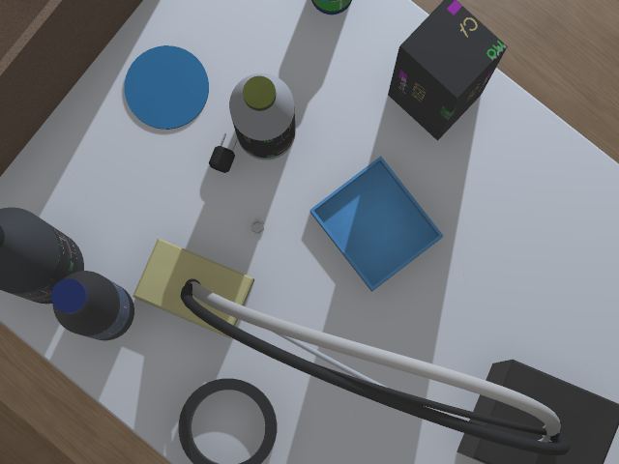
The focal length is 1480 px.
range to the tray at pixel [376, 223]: 1.5 meters
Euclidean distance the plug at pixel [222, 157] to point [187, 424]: 0.3 meters
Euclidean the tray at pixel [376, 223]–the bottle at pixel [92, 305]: 0.3 meters
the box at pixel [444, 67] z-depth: 1.3 meters
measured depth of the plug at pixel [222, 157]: 1.5 meters
